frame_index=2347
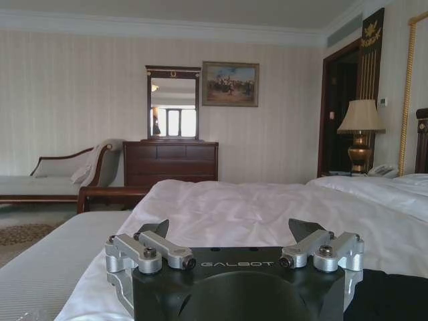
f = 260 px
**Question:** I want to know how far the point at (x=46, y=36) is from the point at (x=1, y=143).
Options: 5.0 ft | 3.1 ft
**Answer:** 5.0 ft

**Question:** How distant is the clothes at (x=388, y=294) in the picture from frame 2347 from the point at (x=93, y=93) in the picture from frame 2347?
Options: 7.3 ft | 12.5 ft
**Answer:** 12.5 ft

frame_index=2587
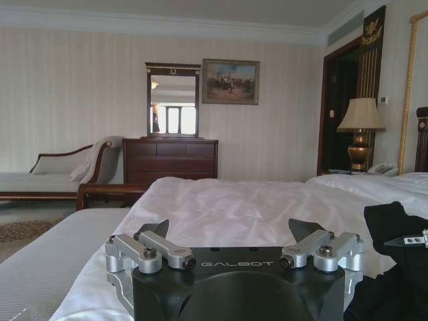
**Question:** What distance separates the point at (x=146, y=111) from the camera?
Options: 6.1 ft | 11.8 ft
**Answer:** 11.8 ft

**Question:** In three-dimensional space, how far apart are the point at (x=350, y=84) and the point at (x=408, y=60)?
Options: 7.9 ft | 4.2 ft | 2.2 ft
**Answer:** 4.2 ft

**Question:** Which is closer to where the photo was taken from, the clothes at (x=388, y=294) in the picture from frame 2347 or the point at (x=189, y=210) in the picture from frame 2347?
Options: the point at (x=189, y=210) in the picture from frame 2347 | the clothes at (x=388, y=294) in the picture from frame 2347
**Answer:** the clothes at (x=388, y=294) in the picture from frame 2347

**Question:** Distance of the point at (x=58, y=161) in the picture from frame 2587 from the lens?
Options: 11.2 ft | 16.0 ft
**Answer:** 11.2 ft

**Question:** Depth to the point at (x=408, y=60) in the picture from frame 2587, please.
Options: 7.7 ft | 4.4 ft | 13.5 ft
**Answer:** 7.7 ft

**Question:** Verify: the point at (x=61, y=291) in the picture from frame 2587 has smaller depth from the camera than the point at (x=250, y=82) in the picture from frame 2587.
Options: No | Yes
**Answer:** Yes

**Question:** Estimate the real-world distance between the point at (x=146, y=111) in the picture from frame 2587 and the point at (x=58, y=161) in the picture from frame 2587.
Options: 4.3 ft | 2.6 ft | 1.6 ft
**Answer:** 4.3 ft

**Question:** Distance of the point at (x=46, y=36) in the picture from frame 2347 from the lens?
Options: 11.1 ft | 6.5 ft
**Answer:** 11.1 ft

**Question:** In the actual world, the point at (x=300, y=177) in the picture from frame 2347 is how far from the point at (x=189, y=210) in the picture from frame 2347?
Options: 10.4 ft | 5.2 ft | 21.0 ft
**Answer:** 10.4 ft

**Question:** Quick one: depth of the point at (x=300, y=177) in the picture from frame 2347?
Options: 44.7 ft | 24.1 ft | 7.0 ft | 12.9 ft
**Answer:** 12.9 ft

